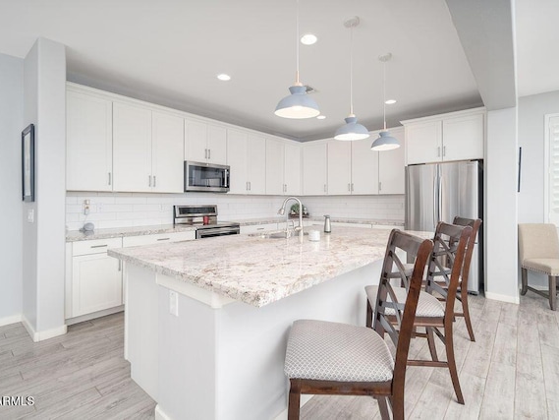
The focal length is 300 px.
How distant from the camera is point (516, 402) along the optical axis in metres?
1.76

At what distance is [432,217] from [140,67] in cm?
384

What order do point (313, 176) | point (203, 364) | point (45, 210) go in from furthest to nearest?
point (313, 176)
point (45, 210)
point (203, 364)

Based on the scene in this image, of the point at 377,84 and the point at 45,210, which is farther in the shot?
the point at 377,84

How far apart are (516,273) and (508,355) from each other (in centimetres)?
152

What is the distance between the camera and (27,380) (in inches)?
76.2

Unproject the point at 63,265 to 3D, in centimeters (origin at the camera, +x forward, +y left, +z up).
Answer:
(264, 192, -49)

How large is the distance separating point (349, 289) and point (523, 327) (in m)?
1.96

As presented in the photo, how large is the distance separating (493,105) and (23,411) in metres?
4.83

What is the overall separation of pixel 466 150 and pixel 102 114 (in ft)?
14.3

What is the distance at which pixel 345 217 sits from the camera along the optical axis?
5714 millimetres

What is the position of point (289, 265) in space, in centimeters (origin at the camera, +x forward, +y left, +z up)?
(140, -5, -26)

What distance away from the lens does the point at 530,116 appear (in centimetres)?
394

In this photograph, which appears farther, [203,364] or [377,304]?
[377,304]

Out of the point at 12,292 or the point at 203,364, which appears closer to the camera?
the point at 203,364

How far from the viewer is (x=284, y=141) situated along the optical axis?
18.3ft

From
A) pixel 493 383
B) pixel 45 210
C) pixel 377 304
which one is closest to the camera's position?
pixel 377 304

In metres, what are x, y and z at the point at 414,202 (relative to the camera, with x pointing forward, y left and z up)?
(4.06, -1.82, 0.11)

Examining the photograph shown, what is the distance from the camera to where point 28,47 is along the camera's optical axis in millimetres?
2640

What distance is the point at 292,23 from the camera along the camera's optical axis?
2.26 m

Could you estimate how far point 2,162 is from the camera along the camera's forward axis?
2.73 m

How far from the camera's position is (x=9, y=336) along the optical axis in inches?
100

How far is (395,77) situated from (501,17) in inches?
62.0
